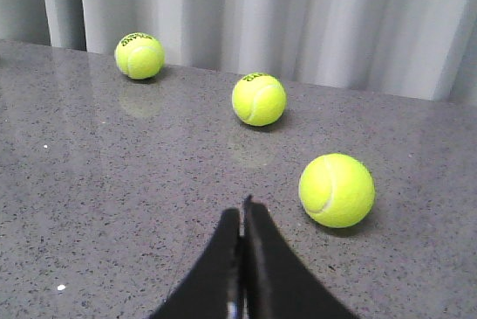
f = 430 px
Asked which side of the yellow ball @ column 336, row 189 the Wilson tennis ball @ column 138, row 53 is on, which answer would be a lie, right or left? right
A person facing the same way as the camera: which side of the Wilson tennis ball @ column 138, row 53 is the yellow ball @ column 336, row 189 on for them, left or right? right
